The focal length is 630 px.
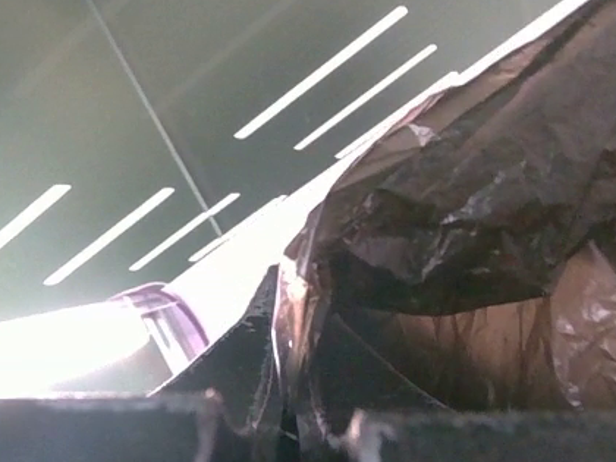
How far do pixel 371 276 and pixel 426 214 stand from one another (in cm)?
1.9

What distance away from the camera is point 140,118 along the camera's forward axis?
123.9cm

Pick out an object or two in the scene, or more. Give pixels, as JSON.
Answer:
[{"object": "bag", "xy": [580, 189]}]

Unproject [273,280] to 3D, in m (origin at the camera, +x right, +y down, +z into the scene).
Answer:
(-0.007, 0.010, 0.131)

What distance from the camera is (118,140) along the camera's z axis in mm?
1258

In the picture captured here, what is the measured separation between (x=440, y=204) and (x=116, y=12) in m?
1.260

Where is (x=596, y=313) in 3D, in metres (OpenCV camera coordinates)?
(0.080, 0.023, 0.179)

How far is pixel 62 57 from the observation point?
1.289 m

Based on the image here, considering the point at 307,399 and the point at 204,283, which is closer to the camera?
the point at 307,399

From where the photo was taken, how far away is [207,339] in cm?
92.0

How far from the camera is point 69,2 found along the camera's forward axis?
1277mm

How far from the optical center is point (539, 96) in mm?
147

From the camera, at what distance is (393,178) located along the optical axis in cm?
13.1

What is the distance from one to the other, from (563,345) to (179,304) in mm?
818

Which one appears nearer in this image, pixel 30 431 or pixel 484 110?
pixel 30 431

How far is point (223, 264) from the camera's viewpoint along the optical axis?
91.3cm

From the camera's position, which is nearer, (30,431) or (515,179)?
(30,431)

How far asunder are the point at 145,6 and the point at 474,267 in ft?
4.005
